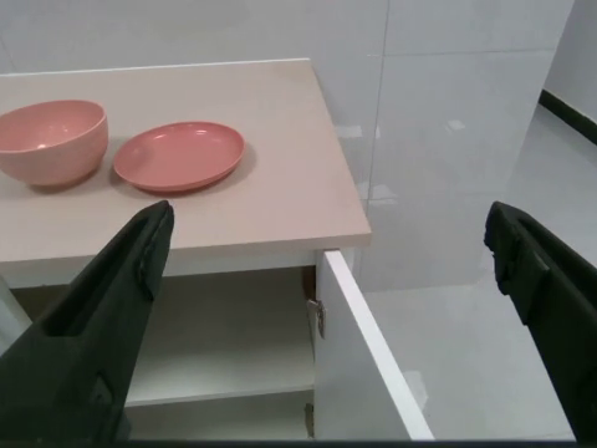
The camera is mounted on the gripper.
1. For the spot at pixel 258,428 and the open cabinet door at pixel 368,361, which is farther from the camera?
the spot at pixel 258,428
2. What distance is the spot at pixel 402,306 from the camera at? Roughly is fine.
Approximately 120 centimeters.
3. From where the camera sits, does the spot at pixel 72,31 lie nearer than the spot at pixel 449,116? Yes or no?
yes
